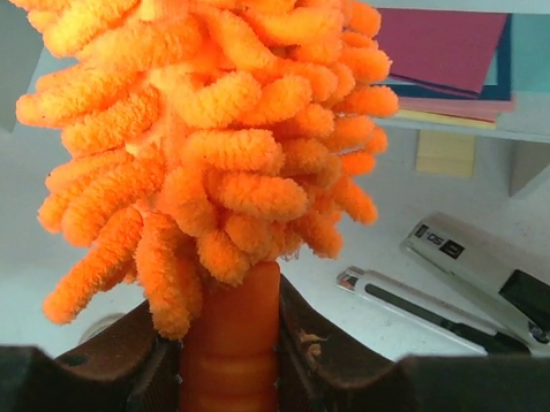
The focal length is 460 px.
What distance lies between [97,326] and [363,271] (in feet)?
0.89

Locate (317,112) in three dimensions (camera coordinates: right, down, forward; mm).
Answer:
(8, -19, 95)

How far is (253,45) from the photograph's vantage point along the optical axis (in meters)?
0.09

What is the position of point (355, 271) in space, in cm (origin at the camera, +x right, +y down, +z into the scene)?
(7.5, 6.1, 43.1)

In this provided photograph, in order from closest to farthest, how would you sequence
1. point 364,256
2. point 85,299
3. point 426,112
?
point 85,299
point 426,112
point 364,256

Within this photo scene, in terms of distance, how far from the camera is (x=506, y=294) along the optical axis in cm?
36.7

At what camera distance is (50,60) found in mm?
563

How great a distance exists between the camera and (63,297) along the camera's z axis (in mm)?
87

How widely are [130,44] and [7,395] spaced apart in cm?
6.8

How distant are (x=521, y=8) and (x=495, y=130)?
0.12m

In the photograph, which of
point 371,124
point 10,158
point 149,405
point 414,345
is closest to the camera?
point 149,405

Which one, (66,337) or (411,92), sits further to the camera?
(66,337)

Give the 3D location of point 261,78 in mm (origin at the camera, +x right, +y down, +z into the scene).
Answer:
(-3, -25, 91)

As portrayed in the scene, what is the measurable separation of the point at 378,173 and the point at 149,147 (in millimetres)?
390

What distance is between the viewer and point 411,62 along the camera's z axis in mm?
345

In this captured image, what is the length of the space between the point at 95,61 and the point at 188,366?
6.8 centimetres

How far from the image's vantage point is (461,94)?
335 mm

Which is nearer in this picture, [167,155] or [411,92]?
[167,155]

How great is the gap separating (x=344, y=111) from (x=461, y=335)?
34.2cm

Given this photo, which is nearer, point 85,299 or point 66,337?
point 85,299

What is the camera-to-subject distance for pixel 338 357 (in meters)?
0.08

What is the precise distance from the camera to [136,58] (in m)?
0.08

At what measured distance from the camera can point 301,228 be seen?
0.11 metres
